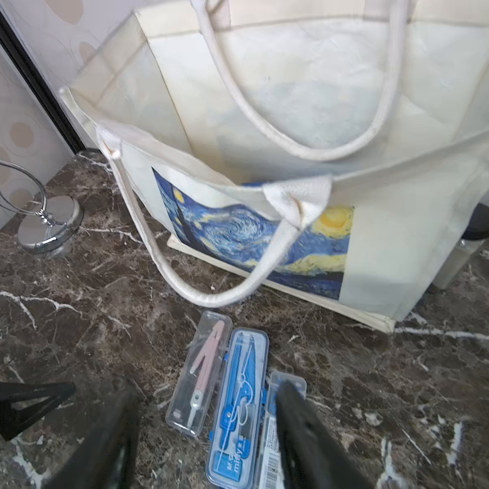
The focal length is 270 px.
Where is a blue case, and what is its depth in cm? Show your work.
Position in the image: (238, 415)
Edges: (217, 405), (262, 412)
Size in pixels = √((262 - 217)² + (412 - 405)²) = 46 px
Actual size ≈ 5.1 cm
Depth = focal length · actual size / size in pixels = 270 · 5.1 / 46 = 29.9 cm
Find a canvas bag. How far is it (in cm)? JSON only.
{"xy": [412, 104], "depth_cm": 25.5}
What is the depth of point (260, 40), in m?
0.287
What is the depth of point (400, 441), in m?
0.278
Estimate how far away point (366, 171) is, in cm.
13.9
